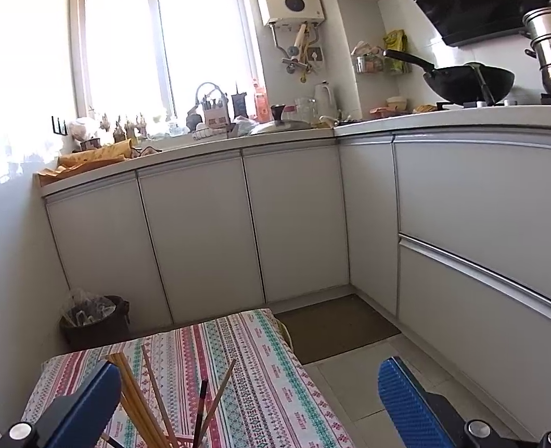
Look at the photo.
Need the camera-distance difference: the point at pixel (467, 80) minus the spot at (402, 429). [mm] The point at pixel (467, 80) sits 667 millimeters further back.
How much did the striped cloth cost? The photo can't tell.
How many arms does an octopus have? Eight arms.
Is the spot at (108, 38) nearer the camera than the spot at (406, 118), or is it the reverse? The closer one is the spot at (406, 118).
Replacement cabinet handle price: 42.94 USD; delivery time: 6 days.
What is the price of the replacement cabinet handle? The replacement cabinet handle costs 42.94 USD.
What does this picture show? It shows a bright kitchen with pale cabinets, a cluttered counter under a window, and a patterned cloth-covered surface in the foreground.
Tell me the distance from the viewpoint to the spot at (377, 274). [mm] It's roughly 1181 millimeters from the lens.
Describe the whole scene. A kitchen with plain light-coloured cabinets runs around a corner, with cookware and various household items on the counter and sunlight coming through a window. In the foreground, several thin sticks stand up in front of a colourful striped cloth, and dark blue gripper fingers show at the bottom edge. A dark mat lies on the tiled floor by the cabinets.
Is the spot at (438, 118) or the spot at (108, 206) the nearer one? Should be the spot at (438, 118).
